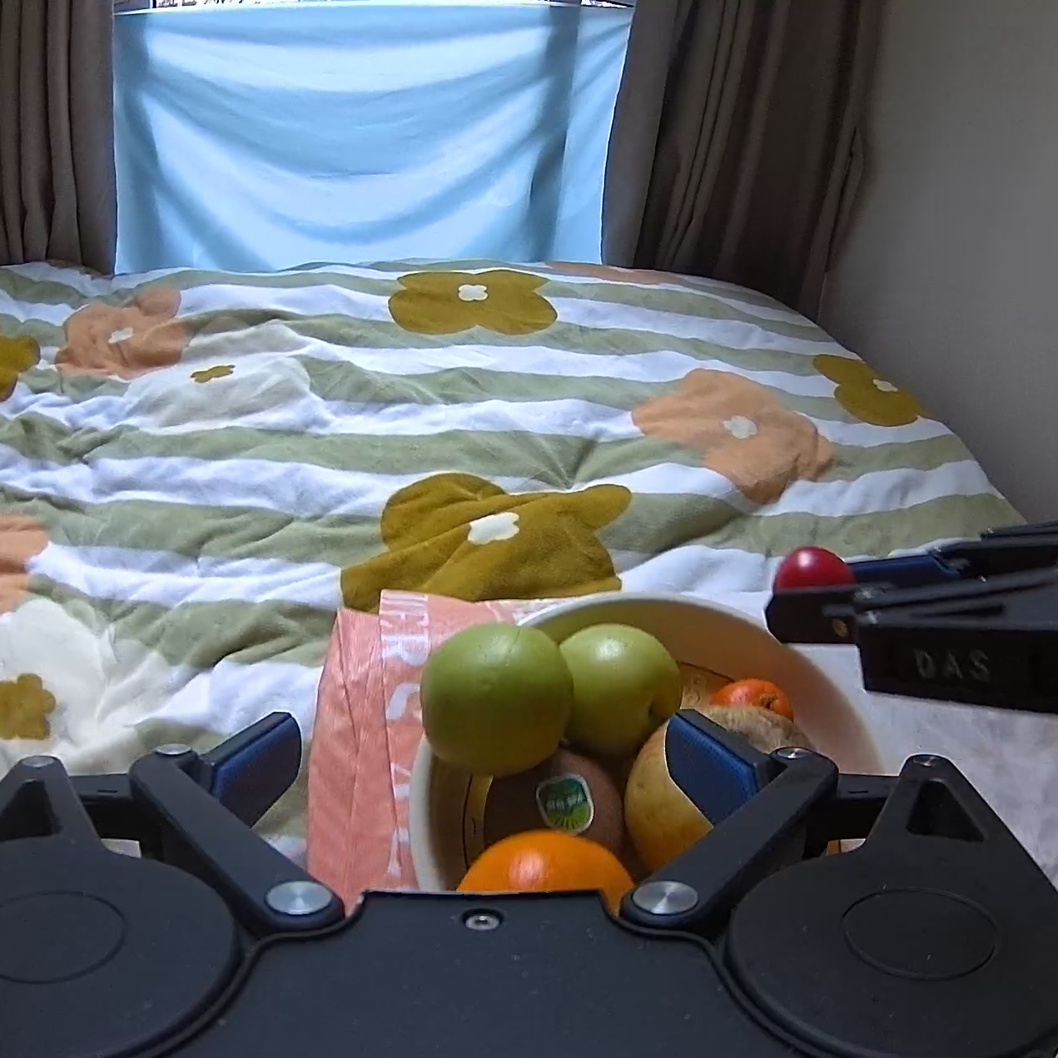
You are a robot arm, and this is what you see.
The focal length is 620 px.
To set a cup down as far from the white bowl at column 710, row 637 as possible, which side of the image should it go on, left or right?
A) left
B) right
A)
Was the camera aimed too far left to have the white bowl at column 710, row 637 centred?
A) yes
B) no
A)
